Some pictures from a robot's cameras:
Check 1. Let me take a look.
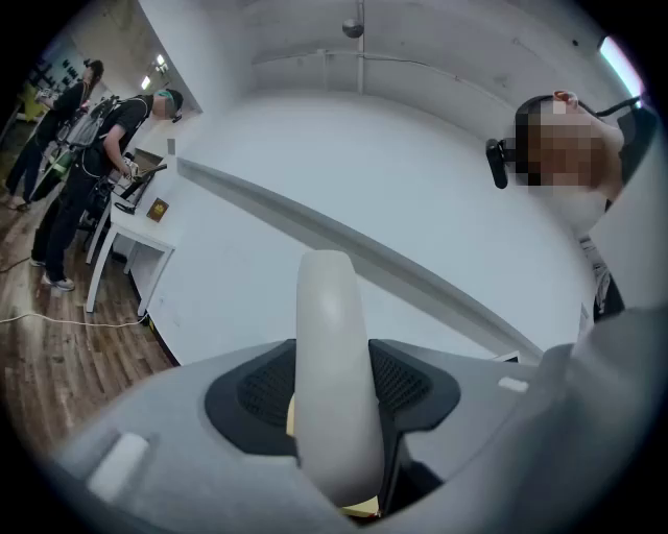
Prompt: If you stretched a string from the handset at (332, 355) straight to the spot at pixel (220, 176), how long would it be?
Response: 167.9 cm

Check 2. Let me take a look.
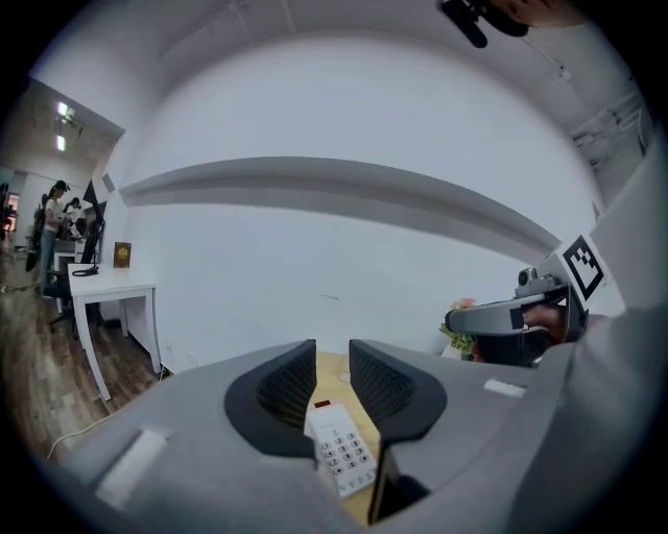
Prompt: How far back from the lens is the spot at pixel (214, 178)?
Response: 72.8 cm

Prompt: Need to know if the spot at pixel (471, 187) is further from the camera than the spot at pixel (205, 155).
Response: no

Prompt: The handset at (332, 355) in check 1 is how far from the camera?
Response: 8.8 cm

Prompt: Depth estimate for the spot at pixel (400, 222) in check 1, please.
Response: 75.9 cm

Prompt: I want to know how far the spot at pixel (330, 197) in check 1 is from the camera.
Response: 83.4 cm

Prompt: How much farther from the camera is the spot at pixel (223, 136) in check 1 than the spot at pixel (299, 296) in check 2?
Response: 51.8 cm

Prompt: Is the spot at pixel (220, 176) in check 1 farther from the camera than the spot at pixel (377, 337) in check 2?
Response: yes

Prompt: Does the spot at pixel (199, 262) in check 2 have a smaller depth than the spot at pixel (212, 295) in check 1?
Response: yes

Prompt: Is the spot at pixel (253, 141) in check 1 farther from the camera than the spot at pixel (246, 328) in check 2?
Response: yes

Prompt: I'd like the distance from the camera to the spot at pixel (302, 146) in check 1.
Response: 98.3 cm

